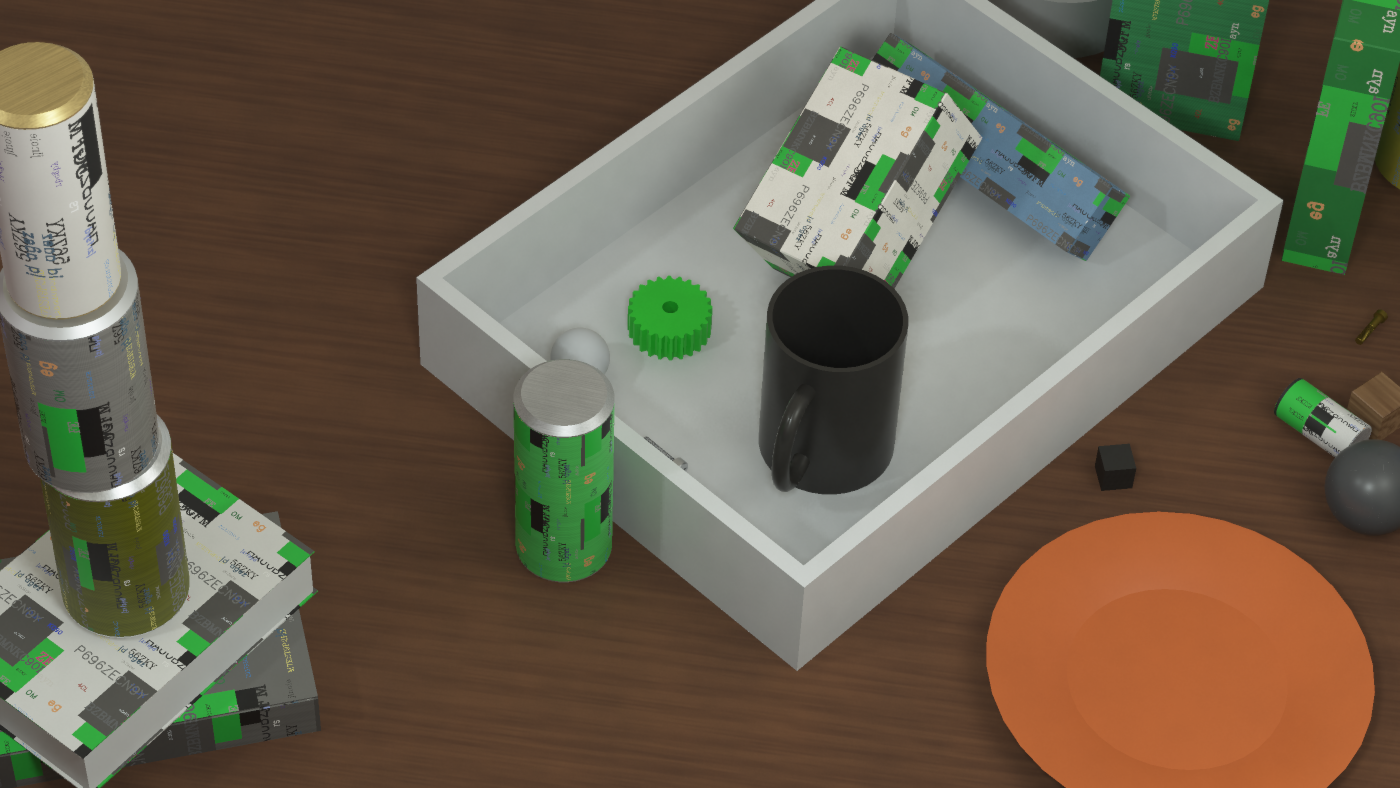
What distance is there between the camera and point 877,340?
1.947 meters

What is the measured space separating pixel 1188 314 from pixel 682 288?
292 mm

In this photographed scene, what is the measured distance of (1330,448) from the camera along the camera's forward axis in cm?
197.1

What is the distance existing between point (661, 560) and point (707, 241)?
23.7 cm

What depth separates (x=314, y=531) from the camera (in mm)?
1928

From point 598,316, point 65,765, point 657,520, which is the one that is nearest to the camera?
point 65,765

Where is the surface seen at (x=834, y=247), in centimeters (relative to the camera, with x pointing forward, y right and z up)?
(197.2, 7.6, 8.3)

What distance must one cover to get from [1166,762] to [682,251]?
0.441 meters

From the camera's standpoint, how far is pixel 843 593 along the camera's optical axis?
1.863m

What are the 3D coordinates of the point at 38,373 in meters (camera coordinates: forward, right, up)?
(1.632, -0.309, 0.010)

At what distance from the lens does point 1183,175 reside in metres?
2.046

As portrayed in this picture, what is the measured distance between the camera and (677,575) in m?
1.916

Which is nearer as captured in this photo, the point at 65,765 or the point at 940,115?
the point at 65,765

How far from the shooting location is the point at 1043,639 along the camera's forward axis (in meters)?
1.884

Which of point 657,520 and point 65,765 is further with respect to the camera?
point 657,520

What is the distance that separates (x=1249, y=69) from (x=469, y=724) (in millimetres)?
634

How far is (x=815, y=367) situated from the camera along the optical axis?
1872 millimetres
